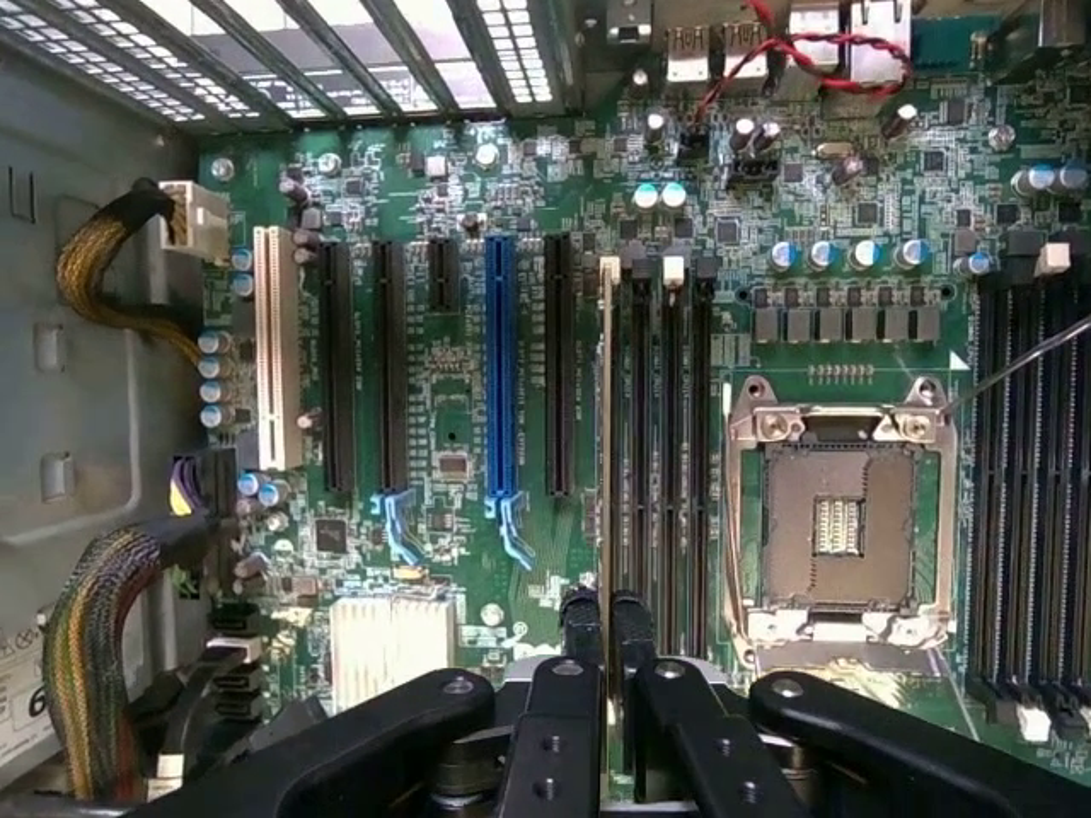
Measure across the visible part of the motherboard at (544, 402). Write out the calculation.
True span ≈ 29.4 cm
Endpoints: (207, 402), (1056, 402)
Span in pixels = 1056 − 207 = 849 px
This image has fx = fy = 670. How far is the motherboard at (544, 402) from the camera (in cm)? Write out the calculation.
Distance = focal length × true span ÷ span in pixels = 670 × 29.4 ÷ 849 = 23.2 cm
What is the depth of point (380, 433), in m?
0.24
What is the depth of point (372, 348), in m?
0.25
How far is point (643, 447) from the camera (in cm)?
23.3
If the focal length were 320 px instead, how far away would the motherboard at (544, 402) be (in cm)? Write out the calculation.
Distance = focal length × true span ÷ span in pixels = 320 × 29.4 ÷ 849 = 11.1 cm
